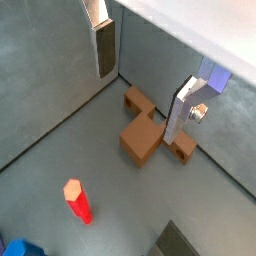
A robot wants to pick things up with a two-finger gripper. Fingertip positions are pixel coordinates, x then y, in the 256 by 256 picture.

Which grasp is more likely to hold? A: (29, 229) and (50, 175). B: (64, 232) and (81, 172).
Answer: B

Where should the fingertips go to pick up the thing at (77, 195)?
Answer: [[64, 215], [91, 187]]

